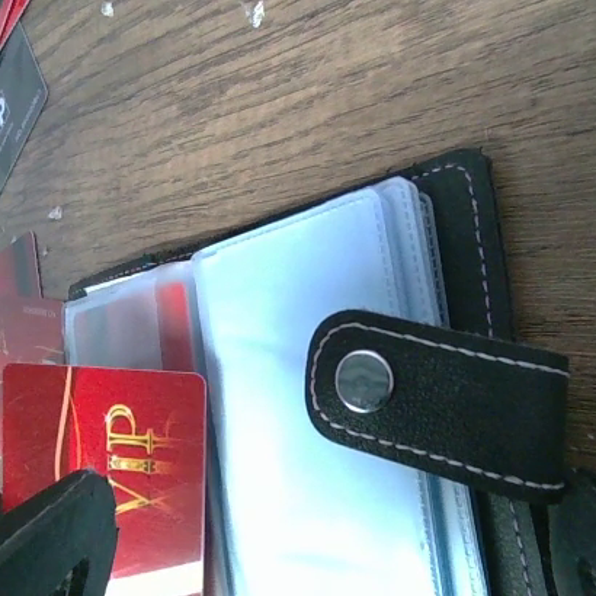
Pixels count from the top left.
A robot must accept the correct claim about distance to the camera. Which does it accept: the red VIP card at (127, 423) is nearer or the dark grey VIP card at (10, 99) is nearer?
The red VIP card is nearer
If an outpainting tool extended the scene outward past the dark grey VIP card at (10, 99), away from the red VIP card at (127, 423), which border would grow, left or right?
Left
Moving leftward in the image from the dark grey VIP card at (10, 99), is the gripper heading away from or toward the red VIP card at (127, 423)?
Away from
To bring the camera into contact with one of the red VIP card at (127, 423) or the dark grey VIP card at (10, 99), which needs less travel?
The red VIP card
